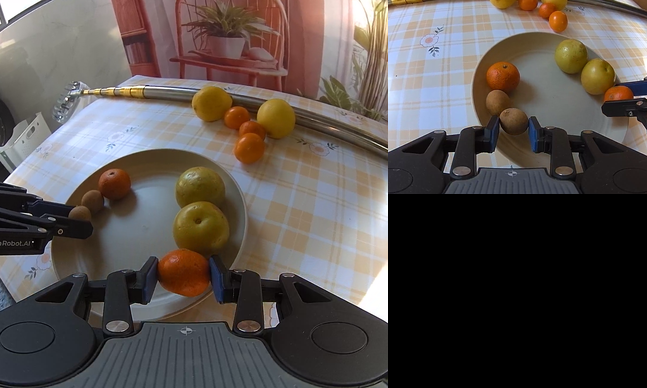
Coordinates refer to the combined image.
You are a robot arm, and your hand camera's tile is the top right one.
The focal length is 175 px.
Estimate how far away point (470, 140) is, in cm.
8.8
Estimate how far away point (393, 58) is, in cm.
22.1
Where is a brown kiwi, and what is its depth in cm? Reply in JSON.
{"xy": [497, 102], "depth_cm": 17.0}
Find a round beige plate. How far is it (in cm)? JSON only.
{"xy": [546, 107], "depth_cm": 20.2}
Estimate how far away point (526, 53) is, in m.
0.246
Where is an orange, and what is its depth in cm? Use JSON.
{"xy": [503, 76], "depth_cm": 18.4}
